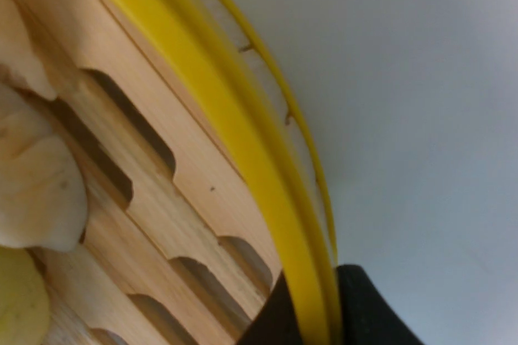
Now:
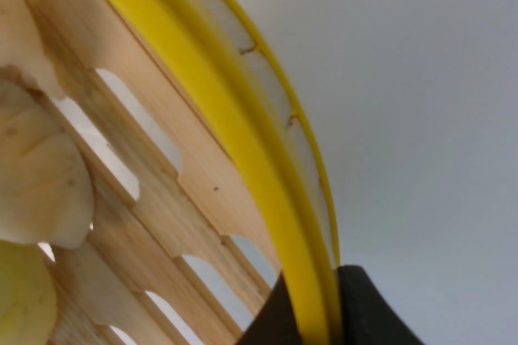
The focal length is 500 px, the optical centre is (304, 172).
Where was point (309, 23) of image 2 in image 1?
out of view
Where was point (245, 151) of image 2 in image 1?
moved
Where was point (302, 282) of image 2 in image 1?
moved
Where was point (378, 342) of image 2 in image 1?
on the gripper
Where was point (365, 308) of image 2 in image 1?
on the gripper
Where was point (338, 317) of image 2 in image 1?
on the gripper
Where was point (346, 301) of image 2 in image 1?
on the gripper
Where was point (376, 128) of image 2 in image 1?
out of view
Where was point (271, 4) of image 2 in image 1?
out of view
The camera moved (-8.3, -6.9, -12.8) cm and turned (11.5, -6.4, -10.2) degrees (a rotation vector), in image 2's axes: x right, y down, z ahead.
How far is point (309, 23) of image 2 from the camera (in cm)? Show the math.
Same point in image 1: out of view, so can't triangulate
Estimated depth ≈ 27.0 cm
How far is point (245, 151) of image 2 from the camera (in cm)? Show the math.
Same point in image 1: it moved, so can't triangulate
Estimated depth ≈ 6.9 cm
